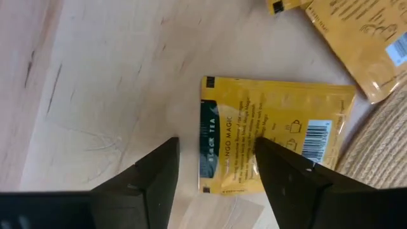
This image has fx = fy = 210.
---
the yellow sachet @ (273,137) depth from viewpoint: 105mm
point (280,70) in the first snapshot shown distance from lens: 99mm
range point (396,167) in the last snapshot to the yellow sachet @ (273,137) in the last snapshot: 77mm
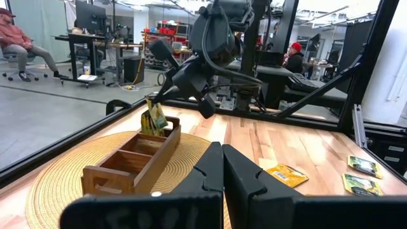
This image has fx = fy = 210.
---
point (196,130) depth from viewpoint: 584mm
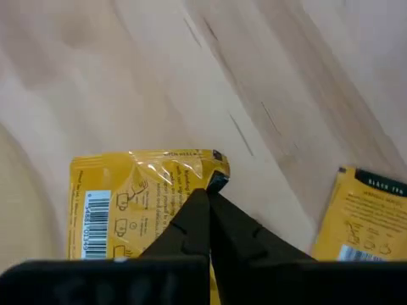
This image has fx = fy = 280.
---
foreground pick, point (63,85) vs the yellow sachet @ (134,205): The yellow sachet @ (134,205)
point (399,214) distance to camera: 195mm
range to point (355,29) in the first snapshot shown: 92mm
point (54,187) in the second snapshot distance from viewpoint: 324mm
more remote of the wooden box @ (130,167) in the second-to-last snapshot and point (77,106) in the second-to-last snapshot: Point (77,106) in the second-to-last snapshot
